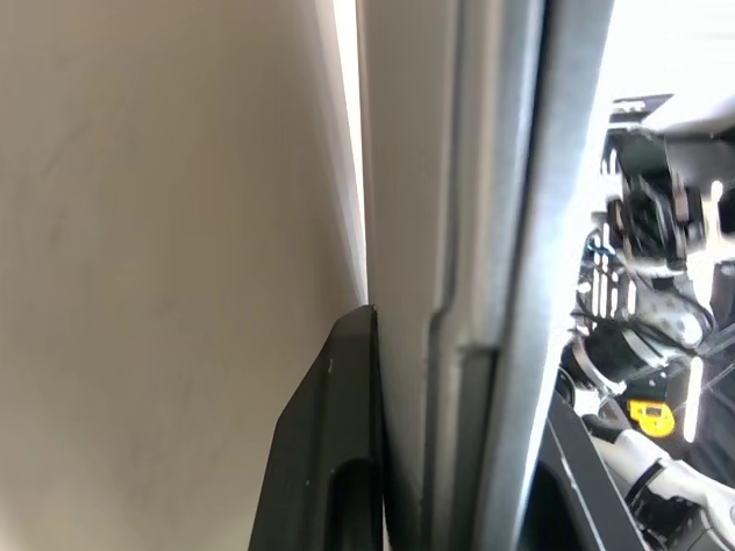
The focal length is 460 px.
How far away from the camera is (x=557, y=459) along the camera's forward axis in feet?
0.207

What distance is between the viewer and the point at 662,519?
1.215 feet

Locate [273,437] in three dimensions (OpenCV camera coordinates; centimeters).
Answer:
(-1.3, 2.2, 6.4)

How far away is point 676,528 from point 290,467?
1.425ft

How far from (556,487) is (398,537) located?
0.076ft

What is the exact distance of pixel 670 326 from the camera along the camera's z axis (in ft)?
1.242

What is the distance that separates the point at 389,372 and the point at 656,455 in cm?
44.0

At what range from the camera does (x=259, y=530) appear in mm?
56

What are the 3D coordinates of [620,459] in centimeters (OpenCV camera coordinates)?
(22.0, 16.1, 39.7)

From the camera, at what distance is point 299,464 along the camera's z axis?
60 millimetres

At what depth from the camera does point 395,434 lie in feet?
0.205

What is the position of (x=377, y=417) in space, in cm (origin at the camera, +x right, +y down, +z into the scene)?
(0.1, 2.0, 6.3)

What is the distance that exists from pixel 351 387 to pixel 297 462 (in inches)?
0.49

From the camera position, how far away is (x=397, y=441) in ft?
0.204

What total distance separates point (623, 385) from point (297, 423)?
0.442m

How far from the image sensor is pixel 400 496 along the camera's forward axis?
63 mm

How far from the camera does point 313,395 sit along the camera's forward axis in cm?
6.7
